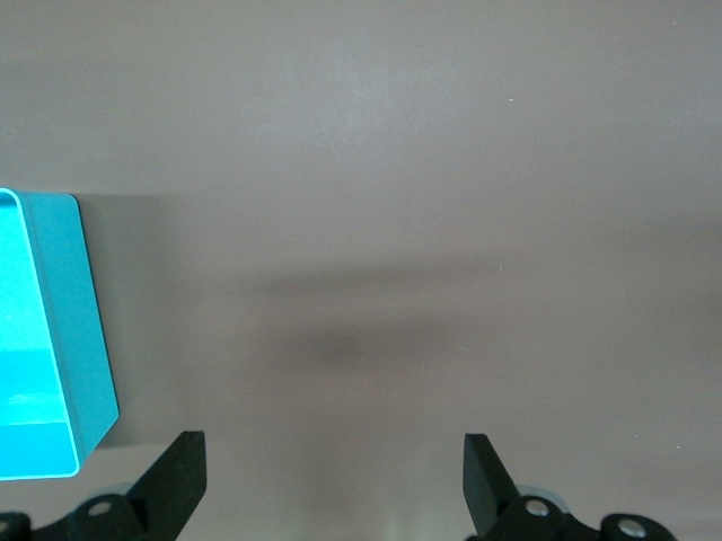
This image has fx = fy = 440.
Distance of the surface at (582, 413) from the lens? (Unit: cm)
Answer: Roughly 59.2 centimeters from the viewpoint.
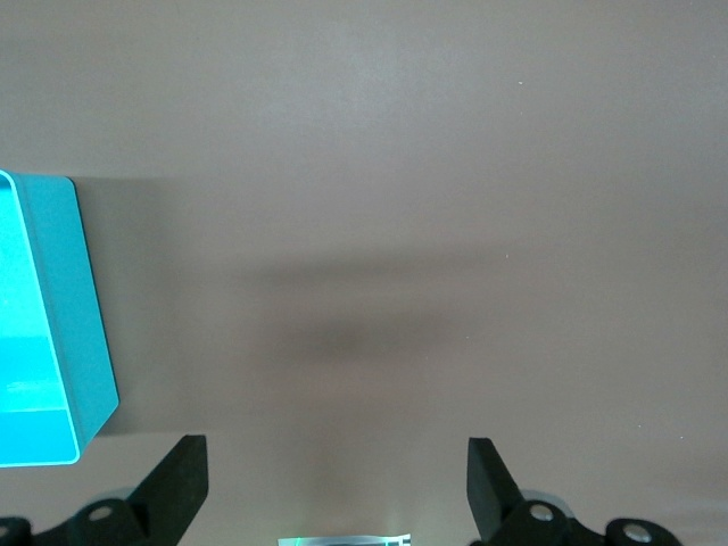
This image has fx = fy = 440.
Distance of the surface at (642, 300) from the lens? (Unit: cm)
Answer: Roughly 55.3 centimeters from the viewpoint.
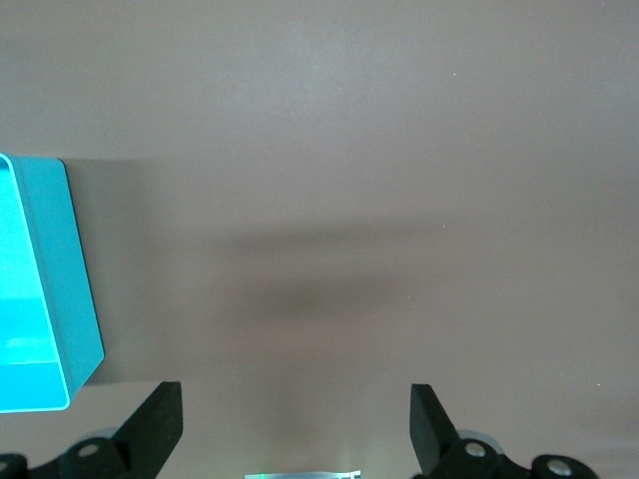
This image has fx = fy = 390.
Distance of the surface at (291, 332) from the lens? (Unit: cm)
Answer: Roughly 58.0 centimeters from the viewpoint.
